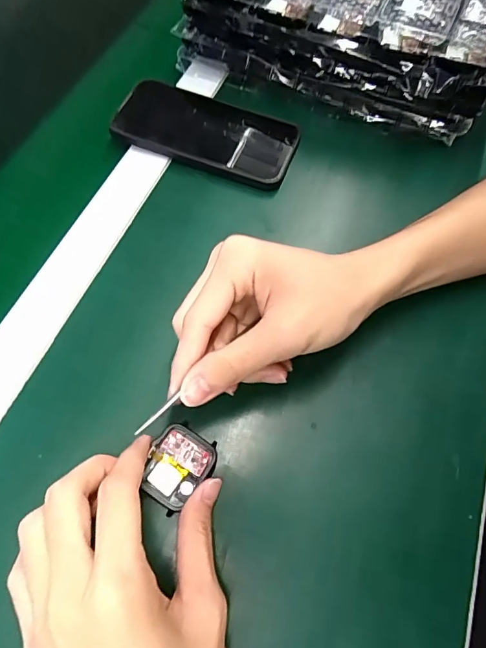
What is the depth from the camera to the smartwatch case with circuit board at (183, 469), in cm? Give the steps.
Edges: (200, 436), (149, 497)
Physical size across the view ≈ 4.8 cm
Apparent size = sqrt((200 - 149)^2 + (497 - 436)^2) = 80 px
Focal length ≈ 420 px
Depth = focal length * physical size / apparent size = 420 * 4.8 / 80 = 25.2 cm
